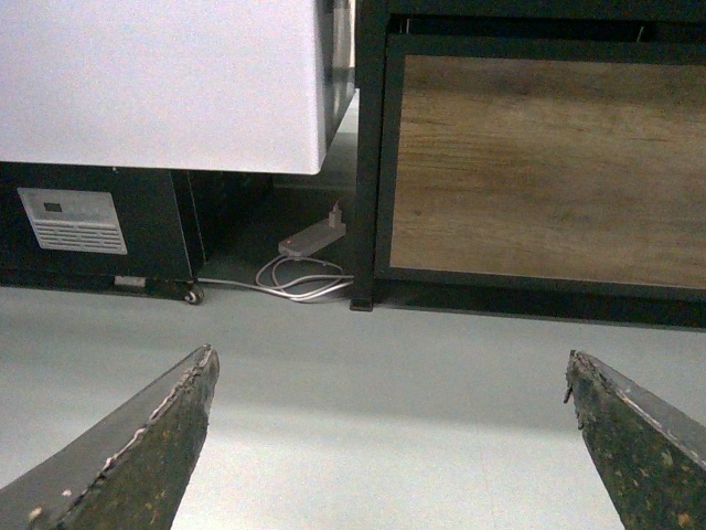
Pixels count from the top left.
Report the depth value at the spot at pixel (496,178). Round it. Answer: The estimated depth of the spot at pixel (496,178) from the camera is 79 centimetres.
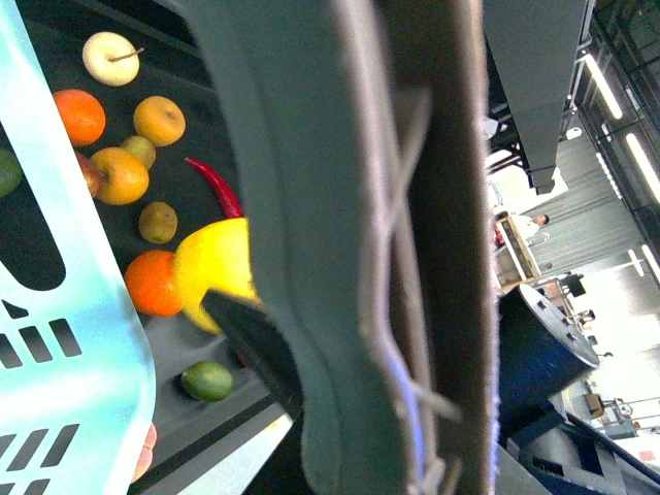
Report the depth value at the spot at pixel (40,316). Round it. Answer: The estimated depth of the spot at pixel (40,316) from the camera is 20 centimetres.
